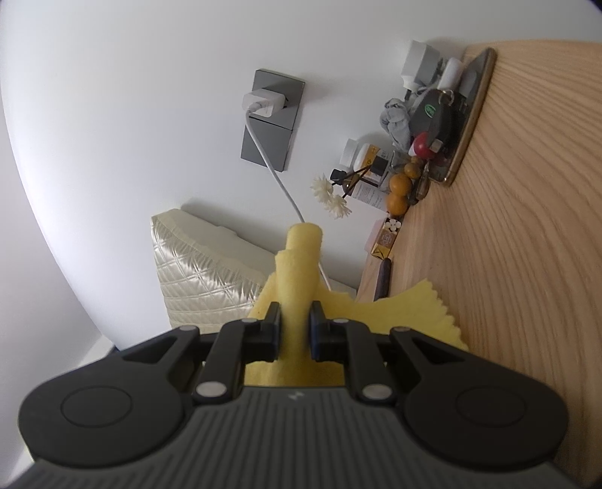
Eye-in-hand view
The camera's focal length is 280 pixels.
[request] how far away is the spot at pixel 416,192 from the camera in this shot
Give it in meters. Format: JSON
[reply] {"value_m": 0.283}
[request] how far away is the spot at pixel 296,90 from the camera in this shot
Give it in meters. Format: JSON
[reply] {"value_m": 0.387}
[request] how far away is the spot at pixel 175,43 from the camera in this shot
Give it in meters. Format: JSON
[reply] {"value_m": 0.387}
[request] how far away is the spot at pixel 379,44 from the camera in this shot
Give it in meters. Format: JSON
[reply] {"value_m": 0.303}
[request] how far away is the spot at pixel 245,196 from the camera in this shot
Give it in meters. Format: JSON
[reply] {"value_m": 0.558}
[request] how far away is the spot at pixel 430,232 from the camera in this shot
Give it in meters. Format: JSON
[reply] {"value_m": 0.214}
